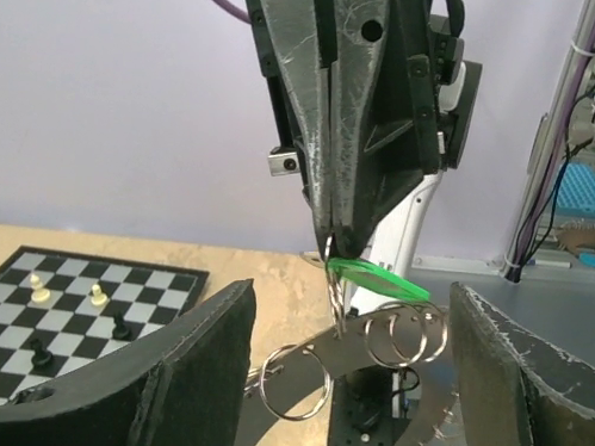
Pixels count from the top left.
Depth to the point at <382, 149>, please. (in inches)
Along the camera's viewing axis, the point at <382, 149> is 8 in out.

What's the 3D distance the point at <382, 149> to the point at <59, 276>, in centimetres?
The estimated distance from the point at <59, 276> to the point at <382, 149> is 78 cm.

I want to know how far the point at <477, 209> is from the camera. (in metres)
The camera sees the point at <477, 209> at a depth of 0.85 m.

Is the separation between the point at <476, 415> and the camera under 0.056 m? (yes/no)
no

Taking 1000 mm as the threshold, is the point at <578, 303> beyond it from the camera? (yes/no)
no

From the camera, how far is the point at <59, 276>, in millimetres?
The point at <59, 276> appears at a camera distance of 861 mm.

